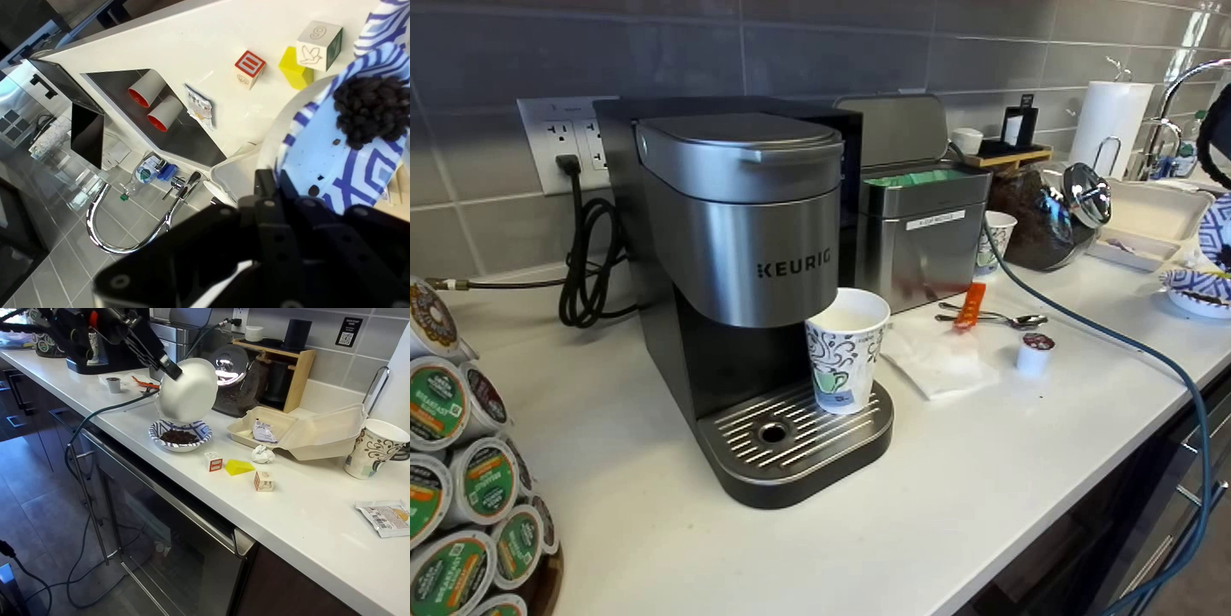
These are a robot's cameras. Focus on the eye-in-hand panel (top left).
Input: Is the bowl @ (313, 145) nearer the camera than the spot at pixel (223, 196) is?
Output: Yes
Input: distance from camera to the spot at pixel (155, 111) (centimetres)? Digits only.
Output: 110.3
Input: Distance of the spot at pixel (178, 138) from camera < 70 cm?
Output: No
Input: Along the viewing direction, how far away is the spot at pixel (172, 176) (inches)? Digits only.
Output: 45.5
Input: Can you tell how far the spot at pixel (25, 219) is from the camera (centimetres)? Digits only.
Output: 171.5
